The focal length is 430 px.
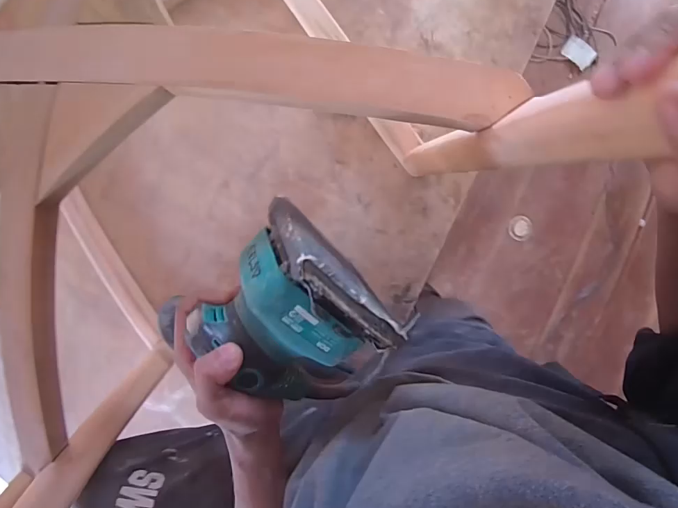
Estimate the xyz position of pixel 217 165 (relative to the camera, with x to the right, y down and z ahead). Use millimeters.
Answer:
(-202, -136, 667)

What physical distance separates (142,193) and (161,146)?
0.09m

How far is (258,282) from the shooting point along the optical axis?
0.28 metres

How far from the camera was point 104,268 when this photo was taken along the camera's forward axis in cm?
65.2

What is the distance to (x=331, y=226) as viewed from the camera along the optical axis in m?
0.68

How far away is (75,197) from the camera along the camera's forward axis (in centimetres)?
63.5

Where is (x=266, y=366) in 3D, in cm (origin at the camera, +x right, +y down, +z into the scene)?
(-5.5, 8.2, 30.5)

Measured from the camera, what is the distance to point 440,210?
2.263ft

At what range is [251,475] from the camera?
1.073 feet

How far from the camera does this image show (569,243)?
1452mm

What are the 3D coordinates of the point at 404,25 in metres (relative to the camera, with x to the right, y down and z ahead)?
(0.098, -0.387, 0.647)

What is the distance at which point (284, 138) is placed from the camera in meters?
0.67

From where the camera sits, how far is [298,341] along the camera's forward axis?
0.964 ft
